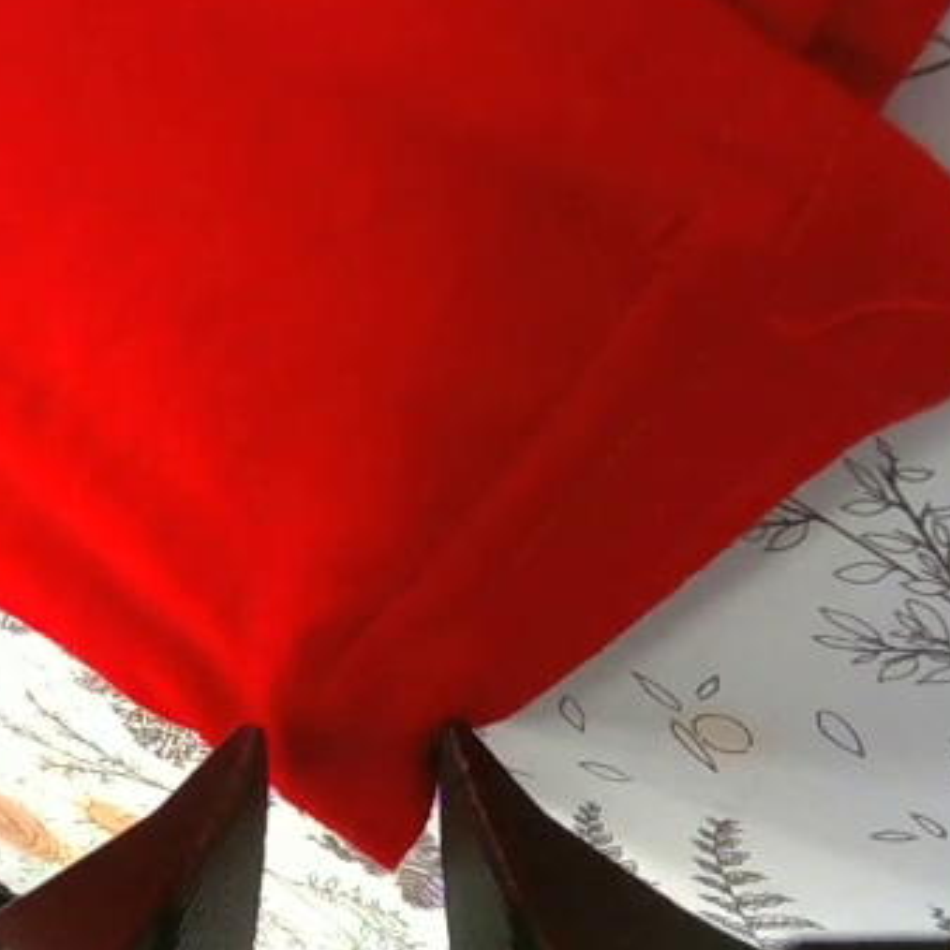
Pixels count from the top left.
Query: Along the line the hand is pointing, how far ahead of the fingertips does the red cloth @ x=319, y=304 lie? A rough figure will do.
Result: 1 cm
